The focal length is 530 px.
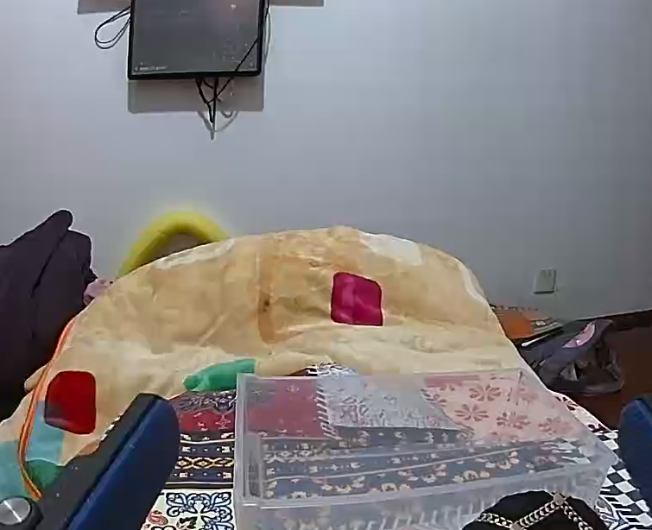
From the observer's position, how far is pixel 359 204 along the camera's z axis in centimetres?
165.7

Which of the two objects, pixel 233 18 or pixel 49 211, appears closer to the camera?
pixel 233 18

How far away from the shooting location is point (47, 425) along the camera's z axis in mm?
609

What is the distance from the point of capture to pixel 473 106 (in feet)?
5.30

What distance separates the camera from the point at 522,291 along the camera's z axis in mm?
1850

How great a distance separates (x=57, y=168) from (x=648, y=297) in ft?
7.54

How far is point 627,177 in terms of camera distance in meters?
1.78

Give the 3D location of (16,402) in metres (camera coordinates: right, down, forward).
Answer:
(-0.498, 0.218, 0.723)

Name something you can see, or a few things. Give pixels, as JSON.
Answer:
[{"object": "clear plastic bin", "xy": [418, 451]}]

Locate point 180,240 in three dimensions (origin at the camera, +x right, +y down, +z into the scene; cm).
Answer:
(-44.2, -7.2, 157.1)

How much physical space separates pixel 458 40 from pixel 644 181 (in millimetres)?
957

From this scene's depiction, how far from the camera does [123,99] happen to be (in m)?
1.45

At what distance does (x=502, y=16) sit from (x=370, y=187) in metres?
0.72

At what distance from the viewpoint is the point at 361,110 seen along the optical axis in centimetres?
157.0

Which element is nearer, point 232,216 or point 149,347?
point 149,347

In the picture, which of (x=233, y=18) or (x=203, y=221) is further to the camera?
(x=203, y=221)

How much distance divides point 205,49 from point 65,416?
1093 millimetres

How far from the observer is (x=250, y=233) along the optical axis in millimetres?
1632
